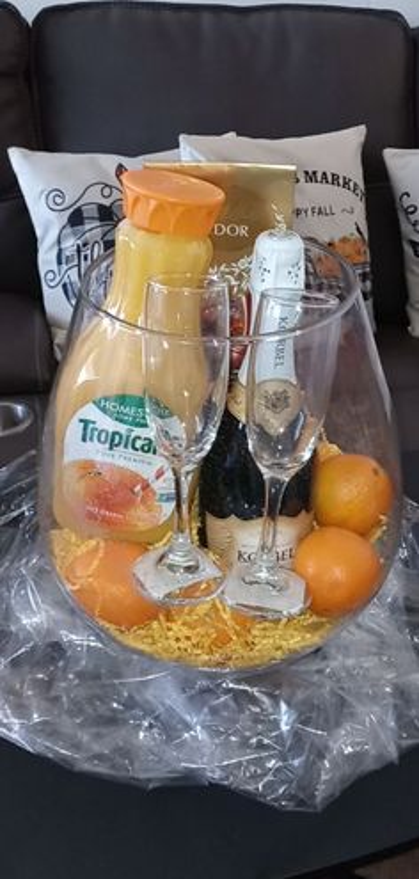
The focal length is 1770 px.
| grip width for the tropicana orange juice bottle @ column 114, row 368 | 0.3 feet |
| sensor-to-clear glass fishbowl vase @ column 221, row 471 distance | 4.3 feet |
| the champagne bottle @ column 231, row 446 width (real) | 0.2 feet |
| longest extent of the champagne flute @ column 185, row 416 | 0.7 feet |
